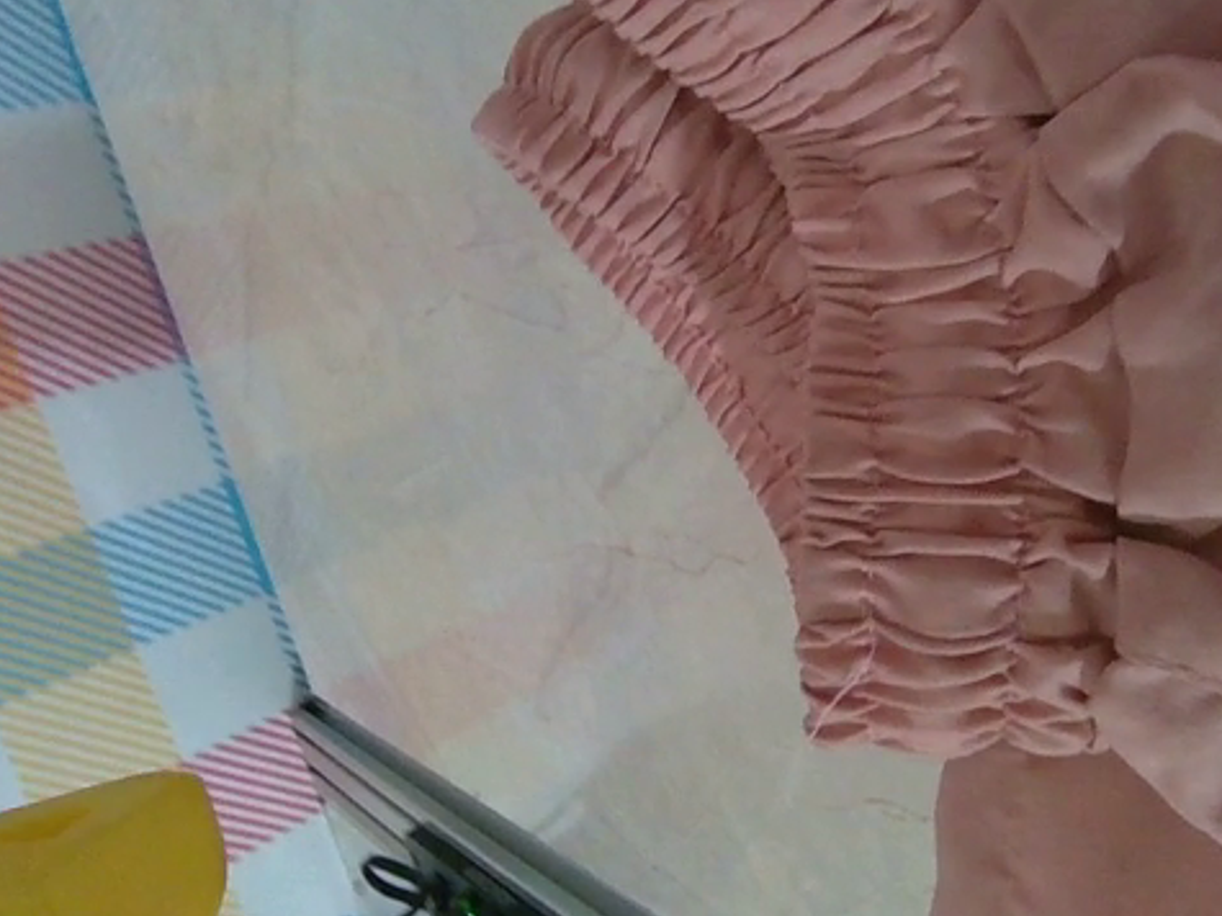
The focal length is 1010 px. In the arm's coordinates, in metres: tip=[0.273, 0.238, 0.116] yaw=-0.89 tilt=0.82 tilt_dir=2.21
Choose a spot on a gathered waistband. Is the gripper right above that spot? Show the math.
Gathered waistband: pixel (924, 490)
Going straight down, the gripper lands at: (1016, 611)
Offset right in the picture: about -0.013 m
Offset up in the picture: about 0.012 m
Picture right, in the arm's axes = (cos(yaw), sin(yaw)) = (cos(-0.89), sin(-0.89)) = (0.629, -0.777)
Picture up, in the arm's axes = (-sin(yaw), cos(yaw)) = (0.777, 0.629)
Move = offset right * picture right + offset up * picture up = -0.013 * (0.629, -0.777) + 0.012 * (0.777, 0.629) = (0.001, 0.018) m
New position = tip + move = (0.273, 0.238) + (0.001, 0.018) = (0.274, 0.256) m
Distance to move = sqrt(0.001^2 + 0.018^2) = 0.018 m
Lined up (within 0.02 m)? 0.018 < 0.02, so yes
